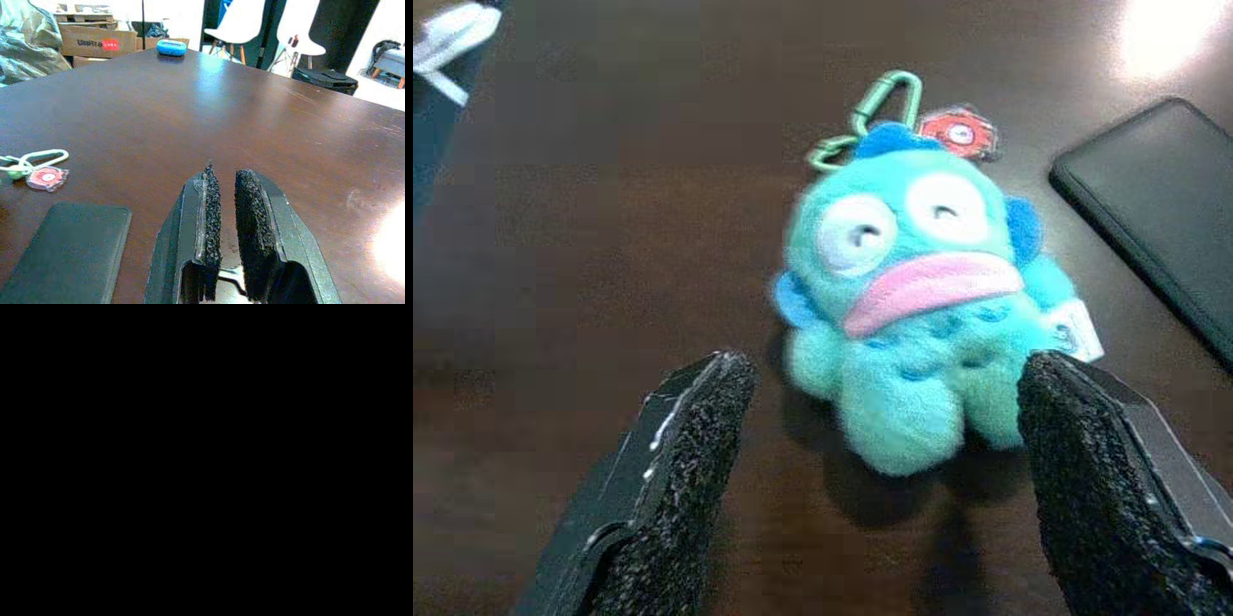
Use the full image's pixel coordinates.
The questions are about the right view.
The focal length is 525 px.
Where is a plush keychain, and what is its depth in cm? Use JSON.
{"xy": [920, 301], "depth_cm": 12.3}
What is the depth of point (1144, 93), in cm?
21.0
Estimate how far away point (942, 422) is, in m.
0.12
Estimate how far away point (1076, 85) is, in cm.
21.5
